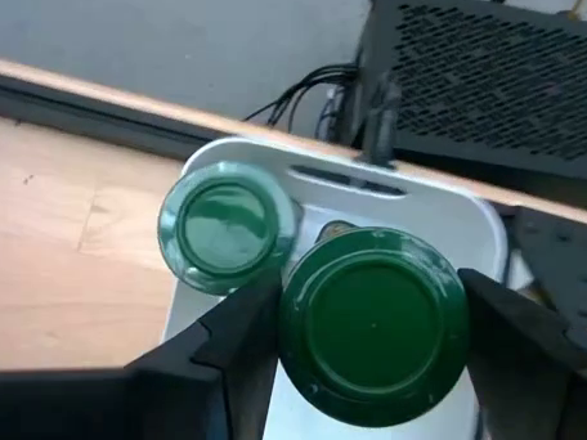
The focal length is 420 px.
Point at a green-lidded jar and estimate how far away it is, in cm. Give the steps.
Pixel: (228, 224)
Endpoints: (162, 255), (286, 194)
Apparent span = sqrt((286 - 162)^2 + (255 - 194)^2) = 138 px
Real span: about 4.4 cm
Depth = focal length * real span / apparent span = 420 * 4.4 / 138 = 13.4 cm
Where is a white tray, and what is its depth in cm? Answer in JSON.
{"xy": [437, 211], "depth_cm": 19.9}
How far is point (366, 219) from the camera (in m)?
0.235
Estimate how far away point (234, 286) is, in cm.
13.3
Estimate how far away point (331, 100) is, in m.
0.855
